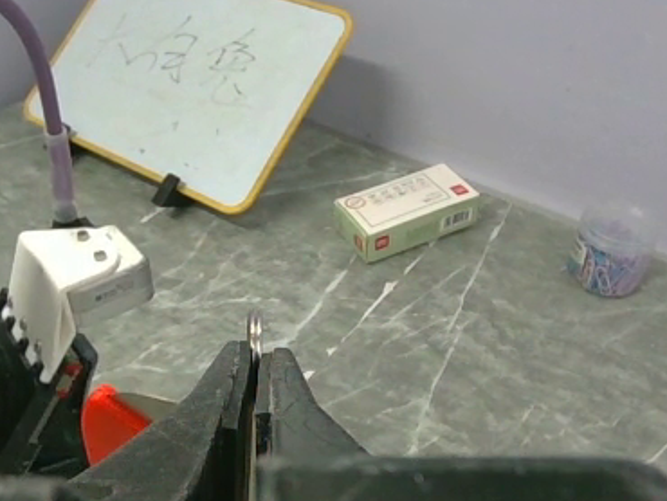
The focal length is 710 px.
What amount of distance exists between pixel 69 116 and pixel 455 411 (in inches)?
18.68

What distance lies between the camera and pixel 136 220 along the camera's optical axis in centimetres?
63.3

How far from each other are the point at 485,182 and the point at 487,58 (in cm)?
12.2

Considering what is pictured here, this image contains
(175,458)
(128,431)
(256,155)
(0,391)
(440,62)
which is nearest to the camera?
(175,458)

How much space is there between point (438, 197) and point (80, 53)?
402 millimetres

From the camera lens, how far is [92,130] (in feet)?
2.236

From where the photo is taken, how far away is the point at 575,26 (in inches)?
22.99

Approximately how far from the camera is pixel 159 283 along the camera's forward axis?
570mm

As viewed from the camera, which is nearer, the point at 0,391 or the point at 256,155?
the point at 0,391

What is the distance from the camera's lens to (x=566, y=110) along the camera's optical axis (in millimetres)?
626

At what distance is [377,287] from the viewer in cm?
57.5

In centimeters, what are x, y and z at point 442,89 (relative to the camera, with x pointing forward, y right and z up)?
(68.5, 10.2, 15.2)

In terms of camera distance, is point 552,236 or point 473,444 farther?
point 552,236

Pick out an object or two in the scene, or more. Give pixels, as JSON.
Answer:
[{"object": "thin silver metal key blade", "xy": [256, 327]}]

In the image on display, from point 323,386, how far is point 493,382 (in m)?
0.120

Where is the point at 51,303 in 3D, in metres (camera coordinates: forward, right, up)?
(0.311, -0.127, -0.024)

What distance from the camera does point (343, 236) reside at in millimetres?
623

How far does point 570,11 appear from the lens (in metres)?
0.581
